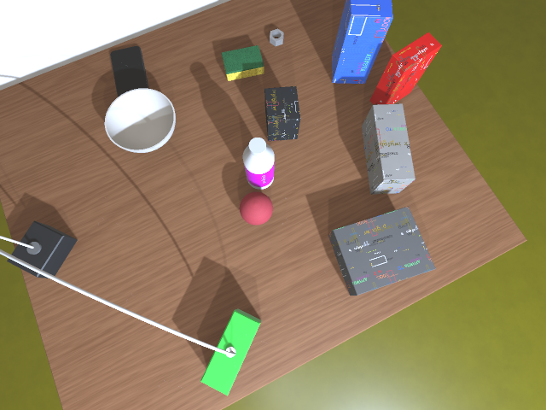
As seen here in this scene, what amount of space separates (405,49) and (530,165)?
47.42 inches

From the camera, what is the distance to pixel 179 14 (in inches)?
33.51

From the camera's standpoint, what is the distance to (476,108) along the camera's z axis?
1.536m

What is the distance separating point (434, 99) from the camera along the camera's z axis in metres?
1.547

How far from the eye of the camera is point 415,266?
619 millimetres

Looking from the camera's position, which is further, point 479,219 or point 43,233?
point 479,219

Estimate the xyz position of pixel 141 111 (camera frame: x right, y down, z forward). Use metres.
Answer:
(-0.293, -0.208, 0.753)

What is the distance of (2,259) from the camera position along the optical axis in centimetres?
134.4

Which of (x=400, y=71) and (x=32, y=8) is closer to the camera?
(x=400, y=71)

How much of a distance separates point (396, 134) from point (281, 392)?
101.2cm

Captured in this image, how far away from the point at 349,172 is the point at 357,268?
21.9cm

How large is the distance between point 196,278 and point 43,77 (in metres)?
0.599

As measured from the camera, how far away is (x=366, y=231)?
636 millimetres

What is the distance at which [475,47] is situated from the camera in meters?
1.625

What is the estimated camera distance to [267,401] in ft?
3.981

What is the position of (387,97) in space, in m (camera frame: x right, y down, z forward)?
(0.243, -0.226, 0.715)
